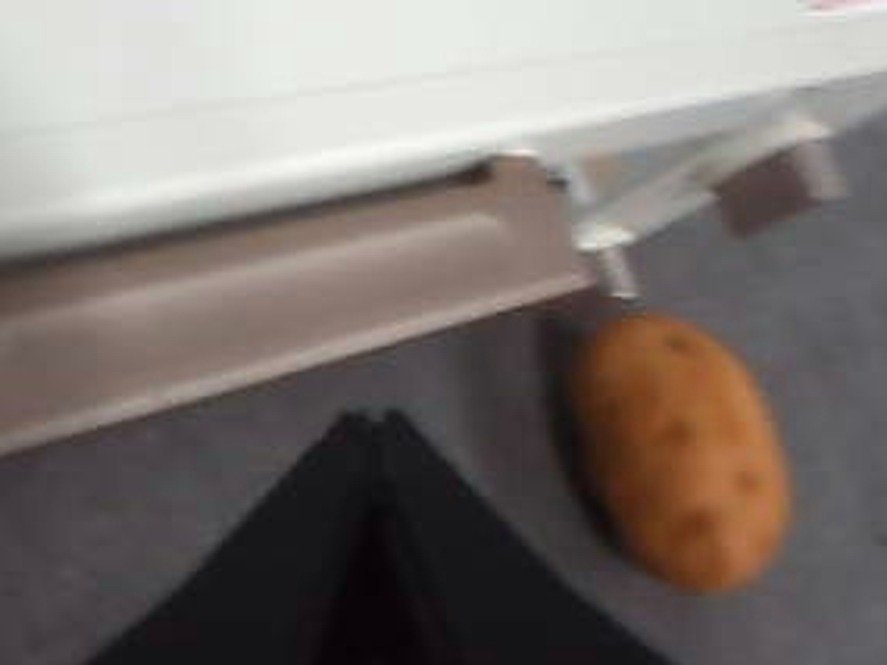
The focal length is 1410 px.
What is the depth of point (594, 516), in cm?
49.0
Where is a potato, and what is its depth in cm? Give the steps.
Position in the image: (685, 451)
Edges: (632, 310), (725, 588)
Size in the image = sqrt((725 - 632)**2 + (588 - 310)**2) = 293 px
Physical size ~ 9.3 cm
Depth = focal length * physical size / size in the image = 1410 * 9.3 / 293 = 44.8 cm
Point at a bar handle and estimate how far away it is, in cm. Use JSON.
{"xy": [192, 316], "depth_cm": 21.0}
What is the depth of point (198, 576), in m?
0.098
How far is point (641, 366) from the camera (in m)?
0.465
